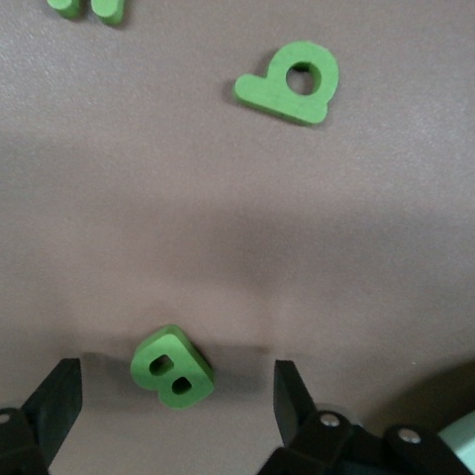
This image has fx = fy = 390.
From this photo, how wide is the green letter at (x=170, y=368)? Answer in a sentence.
The true width of the green letter at (x=170, y=368) is 3.3 cm.
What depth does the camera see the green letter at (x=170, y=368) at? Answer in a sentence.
The z-distance from the camera to the green letter at (x=170, y=368) is 15.1 cm.
